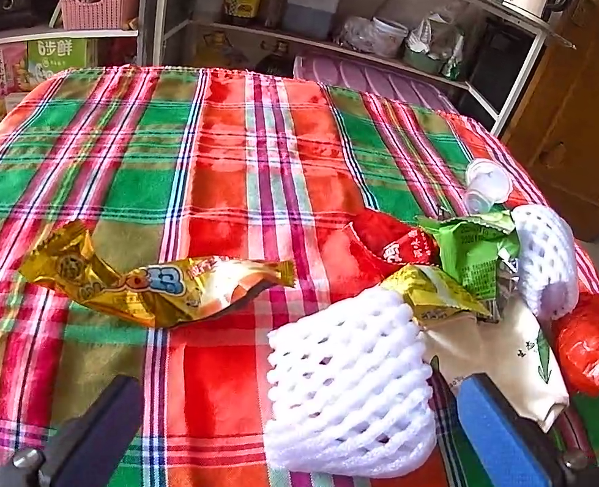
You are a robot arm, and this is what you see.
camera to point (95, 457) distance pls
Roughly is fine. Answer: Approximately 7 cm.
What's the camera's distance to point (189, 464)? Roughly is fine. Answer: Approximately 12 cm.
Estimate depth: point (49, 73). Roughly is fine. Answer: Approximately 88 cm.
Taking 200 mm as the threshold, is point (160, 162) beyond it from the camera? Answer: Yes.
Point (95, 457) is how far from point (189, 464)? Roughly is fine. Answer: Approximately 7 cm.
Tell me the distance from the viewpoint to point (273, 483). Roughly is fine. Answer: Approximately 13 cm.
